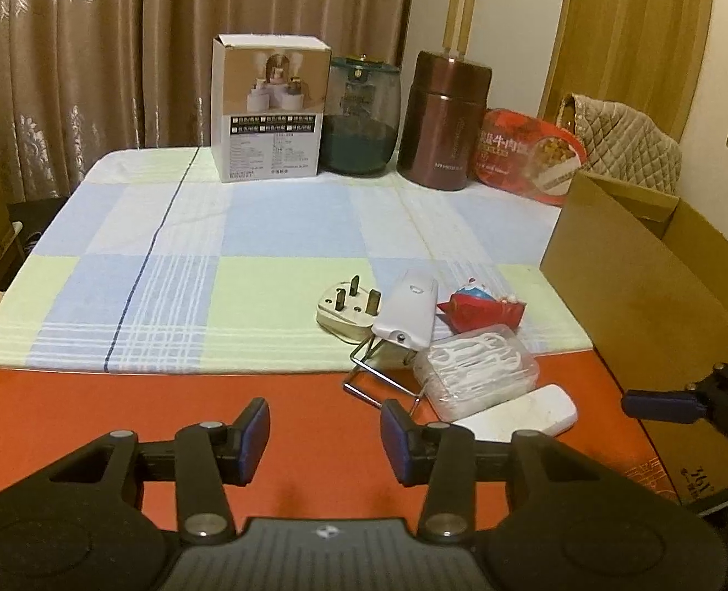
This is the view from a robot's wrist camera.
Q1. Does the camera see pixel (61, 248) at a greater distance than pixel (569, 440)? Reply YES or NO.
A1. YES

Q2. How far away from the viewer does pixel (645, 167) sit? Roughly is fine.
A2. 72 cm

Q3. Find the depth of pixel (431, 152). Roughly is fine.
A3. 55 cm

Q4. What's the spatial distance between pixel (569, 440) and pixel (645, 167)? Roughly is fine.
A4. 76 cm

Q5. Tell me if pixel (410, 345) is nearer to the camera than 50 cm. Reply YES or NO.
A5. YES

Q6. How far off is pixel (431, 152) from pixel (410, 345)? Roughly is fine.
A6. 38 cm

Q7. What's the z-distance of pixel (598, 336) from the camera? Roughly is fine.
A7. 35 cm

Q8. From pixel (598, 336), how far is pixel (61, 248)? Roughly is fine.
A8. 55 cm

